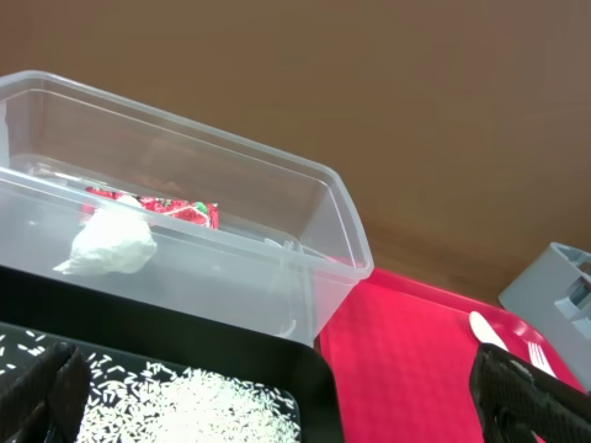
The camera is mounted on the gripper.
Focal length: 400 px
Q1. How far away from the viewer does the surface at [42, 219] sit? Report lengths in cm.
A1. around 23.9 centimetres

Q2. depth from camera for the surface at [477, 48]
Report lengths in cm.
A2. around 54.5 centimetres

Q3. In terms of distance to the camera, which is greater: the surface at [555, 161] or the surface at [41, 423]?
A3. the surface at [555, 161]

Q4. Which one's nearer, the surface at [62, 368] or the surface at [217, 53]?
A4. the surface at [62, 368]

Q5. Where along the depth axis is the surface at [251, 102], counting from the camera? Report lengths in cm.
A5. around 56.5 centimetres

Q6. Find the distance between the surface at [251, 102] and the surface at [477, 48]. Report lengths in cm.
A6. around 31.4 centimetres

